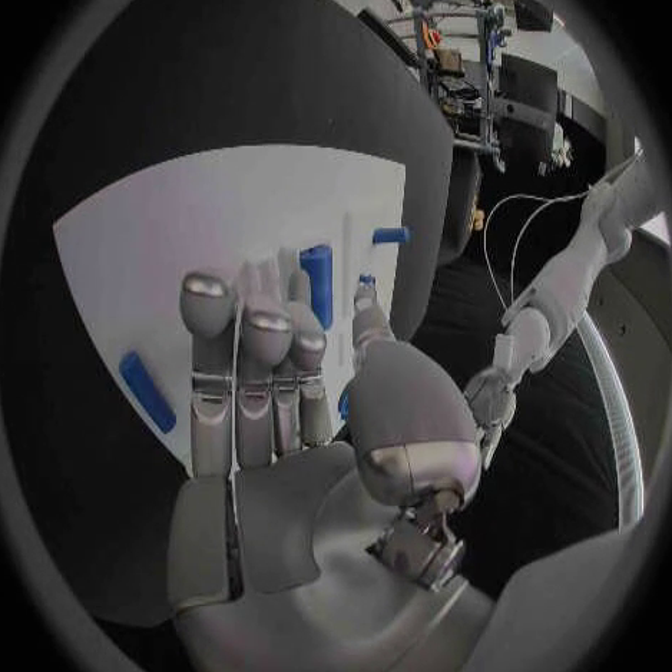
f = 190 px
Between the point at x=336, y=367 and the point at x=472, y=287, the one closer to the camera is the point at x=336, y=367.
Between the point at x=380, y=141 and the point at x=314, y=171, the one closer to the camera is the point at x=314, y=171.
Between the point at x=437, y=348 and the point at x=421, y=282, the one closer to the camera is the point at x=421, y=282.
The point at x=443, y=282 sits 74 inches from the camera.
